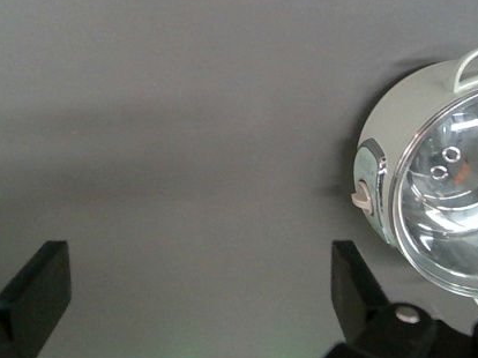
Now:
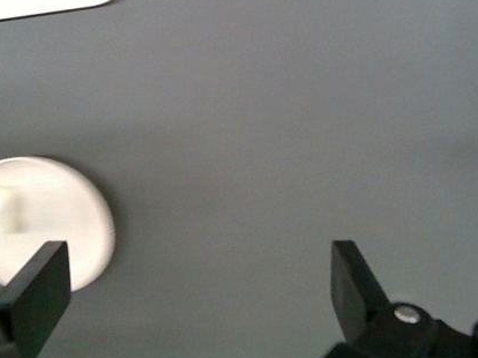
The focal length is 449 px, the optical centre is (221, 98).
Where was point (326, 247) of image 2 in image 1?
[94, 286]
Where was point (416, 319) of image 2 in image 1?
on the gripper
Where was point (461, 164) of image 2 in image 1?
[207, 219]
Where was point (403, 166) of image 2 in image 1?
[157, 219]
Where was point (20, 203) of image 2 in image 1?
out of view
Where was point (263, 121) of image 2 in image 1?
[30, 174]
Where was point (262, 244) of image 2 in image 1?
hidden
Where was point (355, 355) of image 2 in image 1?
on the gripper
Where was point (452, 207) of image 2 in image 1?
[202, 255]
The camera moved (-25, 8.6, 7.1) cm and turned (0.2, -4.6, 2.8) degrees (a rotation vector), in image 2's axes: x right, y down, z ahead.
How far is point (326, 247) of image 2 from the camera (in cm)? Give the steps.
Same point in image 1: (94, 286)
Lens distortion: small
With the camera's turn undone = (94, 286) rotated by (-0.2, 4.6, -2.8) degrees = (141, 289)
Parallax in x = 141 - 326 = -185 px
Pixels from centre = 141 - 221 = -80 px
Depth = (focal length * move right - pixels from centre * move ahead) / parallax = (449 * (-25) - (-80) * 7.1) / (-185) = (-11225 - (-568)) / (-185) = -10657 / (-185) = 57.6 cm
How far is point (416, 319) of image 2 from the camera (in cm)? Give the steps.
Same point in image 1: it moves with the camera, so can't triangulate
Estimated depth ≈ 10.2 cm
